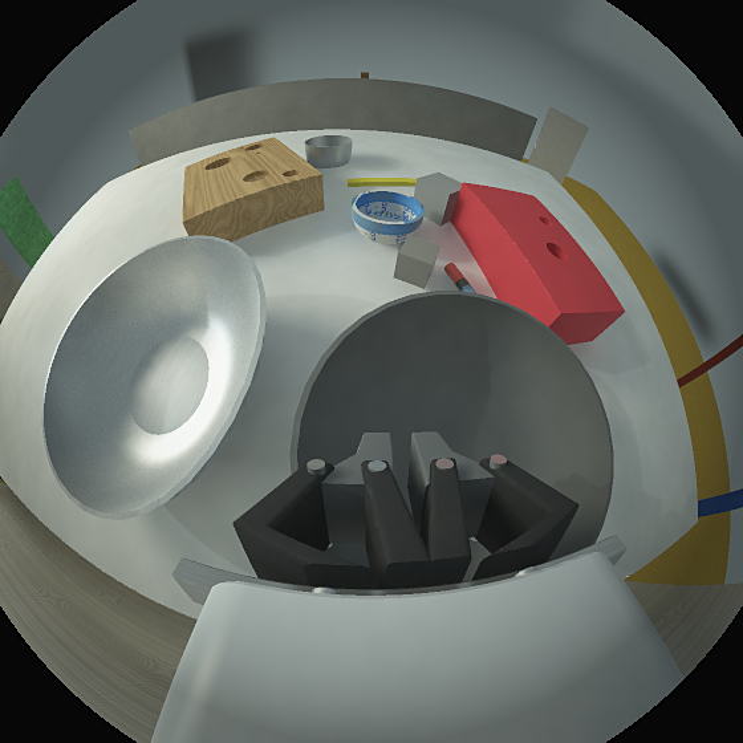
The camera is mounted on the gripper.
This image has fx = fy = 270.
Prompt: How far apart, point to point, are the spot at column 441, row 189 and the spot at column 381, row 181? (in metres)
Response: 0.10 metres

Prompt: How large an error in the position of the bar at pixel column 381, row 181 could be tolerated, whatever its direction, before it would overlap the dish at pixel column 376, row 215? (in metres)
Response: 0.07 metres

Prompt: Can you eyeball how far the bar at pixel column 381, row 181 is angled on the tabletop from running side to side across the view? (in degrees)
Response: 11°

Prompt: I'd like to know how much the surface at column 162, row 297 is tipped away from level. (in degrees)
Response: 42°

